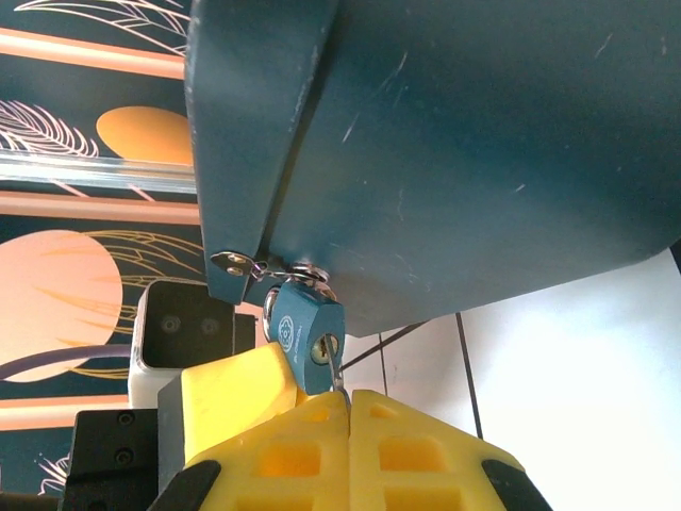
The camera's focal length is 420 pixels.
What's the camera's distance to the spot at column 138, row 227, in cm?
Somewhere near 76.8 centimetres.
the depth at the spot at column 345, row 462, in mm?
Looks like 63 millimetres.
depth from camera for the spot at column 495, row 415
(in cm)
About 16.2 centimetres from the camera.
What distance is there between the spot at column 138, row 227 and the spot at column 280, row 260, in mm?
Looks like 739 millimetres.
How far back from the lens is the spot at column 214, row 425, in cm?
11.2 centimetres, roughly.
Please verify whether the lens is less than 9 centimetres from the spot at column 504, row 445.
No
